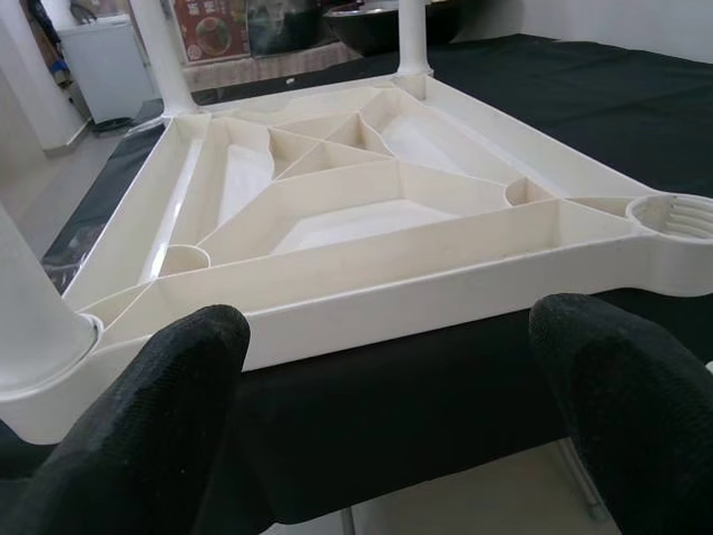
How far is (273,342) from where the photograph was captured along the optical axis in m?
0.235

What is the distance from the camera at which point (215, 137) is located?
0.548 meters

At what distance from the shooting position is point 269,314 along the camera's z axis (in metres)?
0.225

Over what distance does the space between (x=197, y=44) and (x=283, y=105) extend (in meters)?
0.817

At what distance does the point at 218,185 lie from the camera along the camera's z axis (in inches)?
17.02

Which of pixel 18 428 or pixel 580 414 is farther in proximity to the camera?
pixel 18 428

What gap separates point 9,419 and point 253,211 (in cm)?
19.0

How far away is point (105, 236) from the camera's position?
30.2 centimetres

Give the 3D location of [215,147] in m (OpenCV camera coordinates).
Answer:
(-0.170, -0.133, 0.516)

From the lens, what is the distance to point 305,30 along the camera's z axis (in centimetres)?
130.3

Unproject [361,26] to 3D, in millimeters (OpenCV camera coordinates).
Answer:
(-10, -521, 996)

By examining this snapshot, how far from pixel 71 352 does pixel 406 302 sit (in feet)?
0.526

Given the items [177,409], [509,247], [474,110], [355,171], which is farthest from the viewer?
[474,110]

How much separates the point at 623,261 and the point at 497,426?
11.5 cm

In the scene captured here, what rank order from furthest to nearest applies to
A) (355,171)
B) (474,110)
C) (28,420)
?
(474,110) → (355,171) → (28,420)

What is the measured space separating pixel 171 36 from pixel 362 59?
0.473 m

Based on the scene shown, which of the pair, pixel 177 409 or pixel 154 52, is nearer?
pixel 177 409

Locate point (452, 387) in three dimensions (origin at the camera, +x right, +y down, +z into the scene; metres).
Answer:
(0.048, 0.068, 0.253)

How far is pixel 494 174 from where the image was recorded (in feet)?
1.187

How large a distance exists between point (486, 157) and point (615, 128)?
0.623ft

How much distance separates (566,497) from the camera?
88.6cm

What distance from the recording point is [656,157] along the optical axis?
40.1cm
